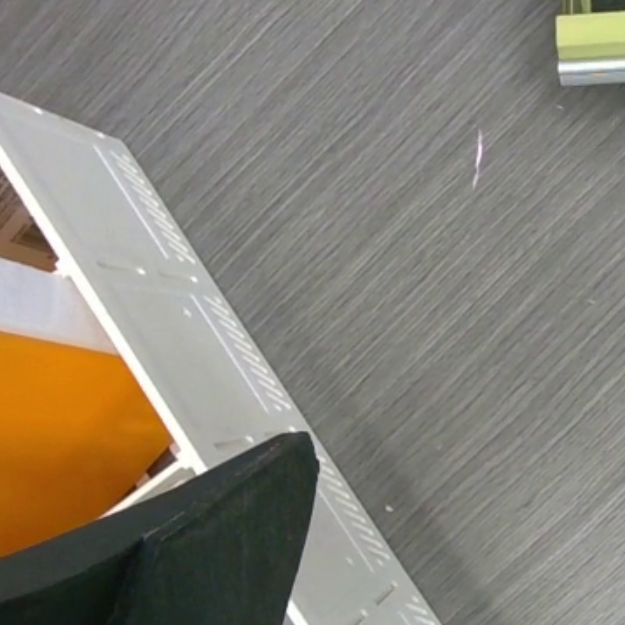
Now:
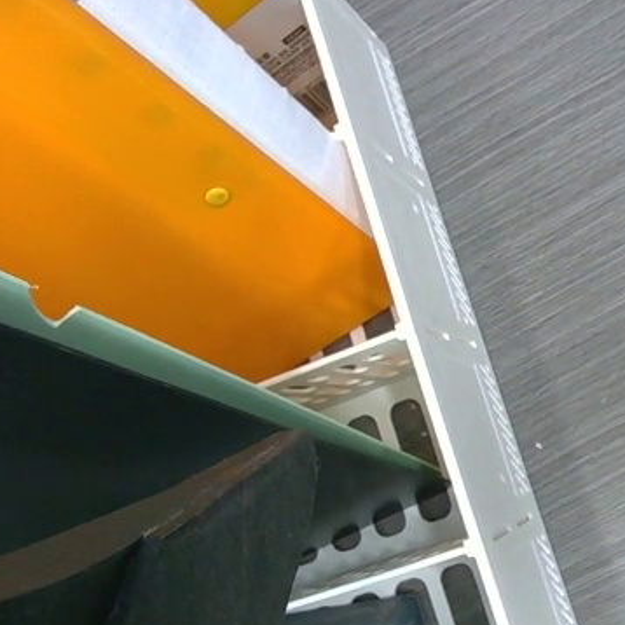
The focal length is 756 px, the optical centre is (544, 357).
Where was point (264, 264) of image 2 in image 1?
[29, 423]
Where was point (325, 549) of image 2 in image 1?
out of view
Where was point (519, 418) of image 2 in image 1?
[362, 486]
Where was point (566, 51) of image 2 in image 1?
[307, 103]
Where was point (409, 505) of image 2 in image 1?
hidden
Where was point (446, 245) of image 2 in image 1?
[238, 334]
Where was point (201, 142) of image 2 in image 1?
out of view
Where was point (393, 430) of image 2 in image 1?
hidden
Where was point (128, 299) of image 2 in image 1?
out of view
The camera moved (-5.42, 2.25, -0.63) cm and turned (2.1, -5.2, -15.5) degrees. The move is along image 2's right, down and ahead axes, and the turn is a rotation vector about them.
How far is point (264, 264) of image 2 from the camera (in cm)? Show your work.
Match in image 1: (29, 423)
Lens distortion: too large to triangulate
Estimated depth ≈ 29.4 cm
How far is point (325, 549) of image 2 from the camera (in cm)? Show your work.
Match in image 1: out of view, so can't triangulate
Estimated depth ≈ 36.1 cm
